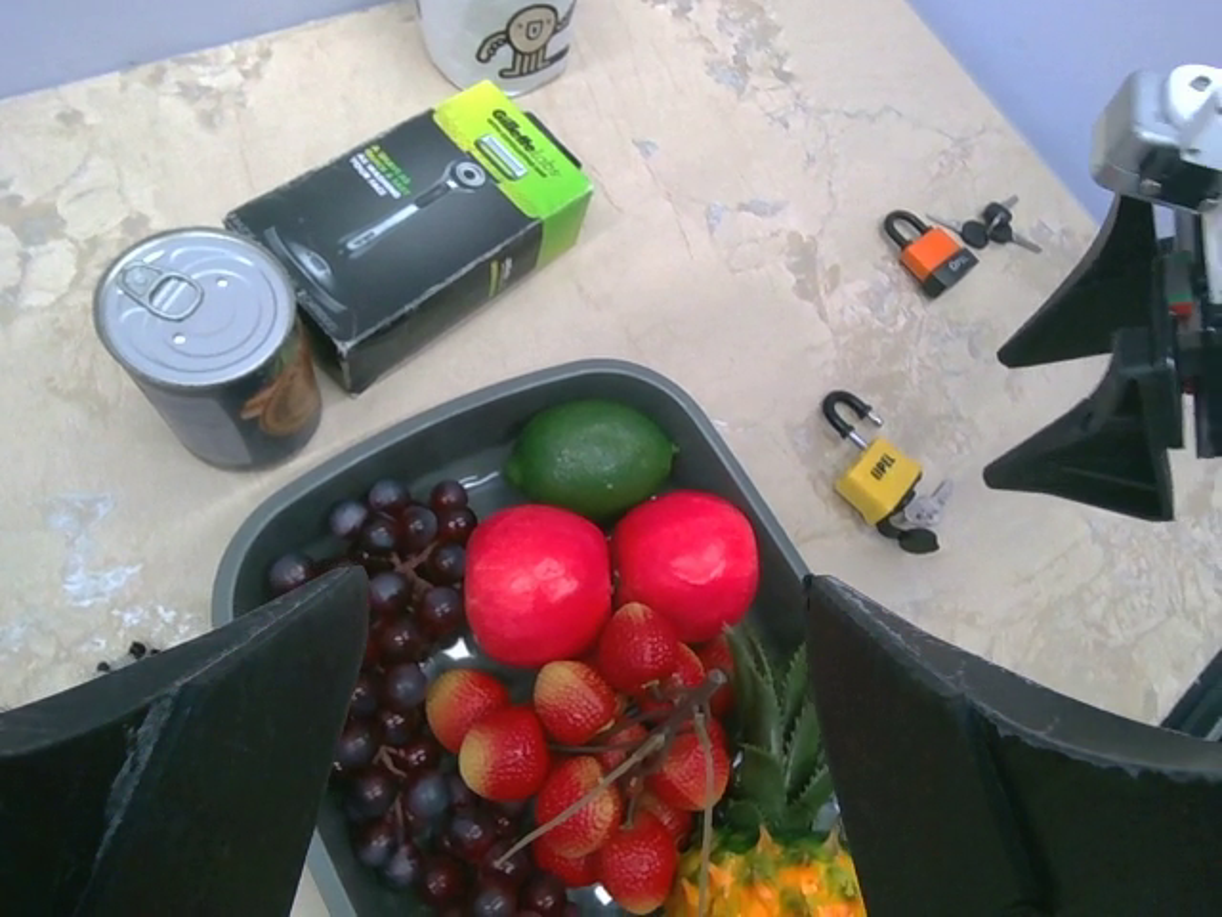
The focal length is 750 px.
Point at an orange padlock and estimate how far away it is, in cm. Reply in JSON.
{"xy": [936, 258], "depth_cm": 54.2}
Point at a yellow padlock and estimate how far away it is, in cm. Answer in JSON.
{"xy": [881, 482], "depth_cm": 45.6}
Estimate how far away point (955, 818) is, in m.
0.08
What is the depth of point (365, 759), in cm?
31.6
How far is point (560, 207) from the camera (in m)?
0.43
